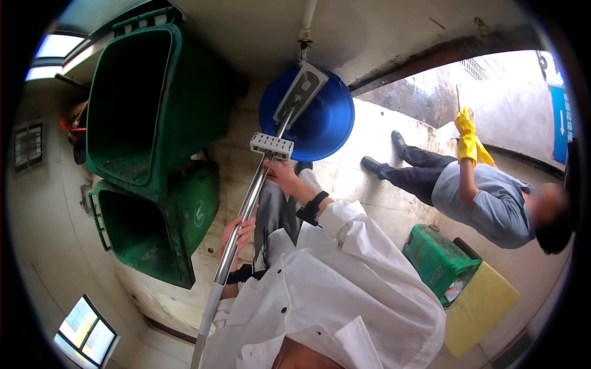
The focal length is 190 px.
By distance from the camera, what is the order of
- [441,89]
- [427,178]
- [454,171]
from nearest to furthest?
1. [454,171]
2. [427,178]
3. [441,89]

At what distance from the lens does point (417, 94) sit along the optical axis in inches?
53.10

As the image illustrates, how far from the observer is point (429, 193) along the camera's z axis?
86.9 centimetres

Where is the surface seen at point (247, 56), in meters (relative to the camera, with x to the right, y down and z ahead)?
(-0.266, -0.738, 0.879)

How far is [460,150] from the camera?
0.555 meters

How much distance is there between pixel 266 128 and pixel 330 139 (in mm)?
395

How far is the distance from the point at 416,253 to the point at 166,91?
217.8cm

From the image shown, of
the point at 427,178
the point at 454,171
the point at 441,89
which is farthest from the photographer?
the point at 441,89

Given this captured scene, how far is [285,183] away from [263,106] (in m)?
0.556

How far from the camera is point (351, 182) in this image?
162.5 centimetres

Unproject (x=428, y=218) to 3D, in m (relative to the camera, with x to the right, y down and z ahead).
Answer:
(1.569, 0.397, 1.754)

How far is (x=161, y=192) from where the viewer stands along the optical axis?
0.546 metres

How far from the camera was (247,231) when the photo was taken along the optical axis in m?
0.505

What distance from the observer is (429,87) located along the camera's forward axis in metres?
1.344

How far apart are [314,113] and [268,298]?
127.6 centimetres

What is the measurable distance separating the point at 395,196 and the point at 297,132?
1.109 metres

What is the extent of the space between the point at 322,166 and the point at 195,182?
0.988 meters

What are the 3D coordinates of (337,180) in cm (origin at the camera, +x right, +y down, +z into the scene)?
(37.3, -3.5, 157.1)

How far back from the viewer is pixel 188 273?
0.782m

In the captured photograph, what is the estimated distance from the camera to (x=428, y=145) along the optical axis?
4.894 ft

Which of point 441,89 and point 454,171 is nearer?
point 454,171

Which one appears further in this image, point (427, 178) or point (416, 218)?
point (416, 218)
